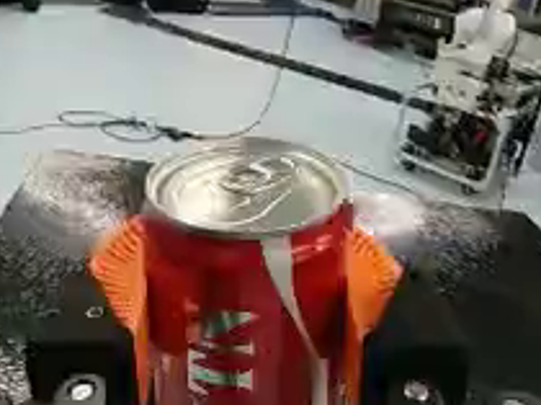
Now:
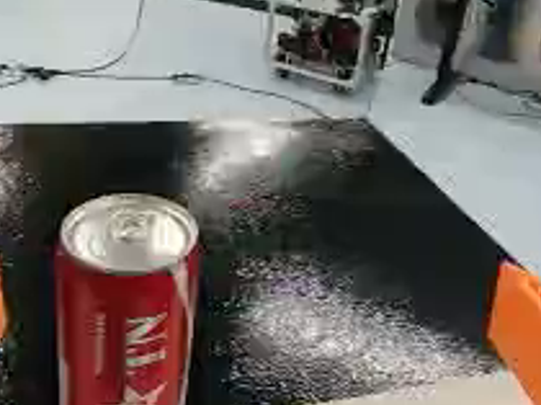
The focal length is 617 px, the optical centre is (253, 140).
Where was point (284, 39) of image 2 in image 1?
[414, 132]
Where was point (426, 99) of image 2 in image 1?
out of view
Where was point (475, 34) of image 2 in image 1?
out of view
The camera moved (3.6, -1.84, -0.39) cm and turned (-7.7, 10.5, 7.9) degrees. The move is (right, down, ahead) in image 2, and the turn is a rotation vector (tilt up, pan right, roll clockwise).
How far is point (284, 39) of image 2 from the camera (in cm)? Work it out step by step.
Same point in image 1: (414, 132)
Lens distortion: small
With the camera's turn undone = (414, 132) rotated by (7.7, -10.5, -7.9) degrees = (291, 36)
Parallax in x = 291 - 284 = 7 px, too small to triangulate
Depth by eye ~ 322.3 cm
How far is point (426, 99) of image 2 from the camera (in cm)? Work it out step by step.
Same point in image 1: out of view, so can't triangulate
Depth by eye ~ 318.2 cm
